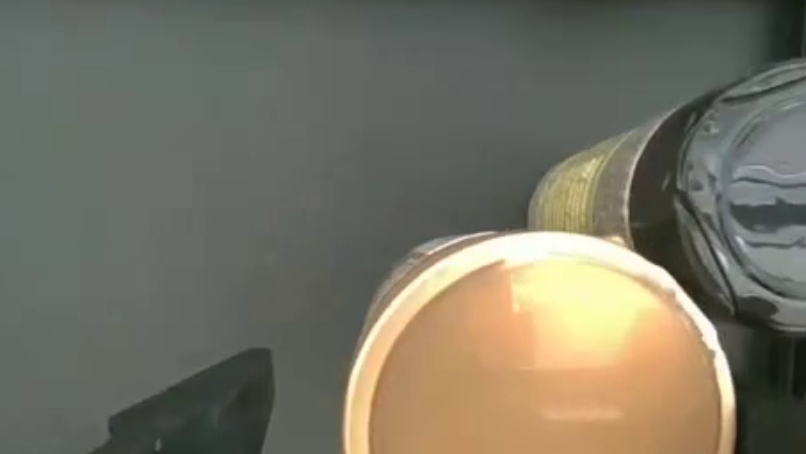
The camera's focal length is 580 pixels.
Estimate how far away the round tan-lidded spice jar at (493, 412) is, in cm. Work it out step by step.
True span ≈ 5.6 cm
Edge pixels: (344, 412), (733, 412)
Span in pixels = 733 - 344 = 389 px
Distance from the camera = focal length * true span / span in pixels = 580 * 5.6 / 389 = 8.3 cm
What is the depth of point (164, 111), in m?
0.184
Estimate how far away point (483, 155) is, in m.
0.189
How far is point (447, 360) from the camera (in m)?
0.081
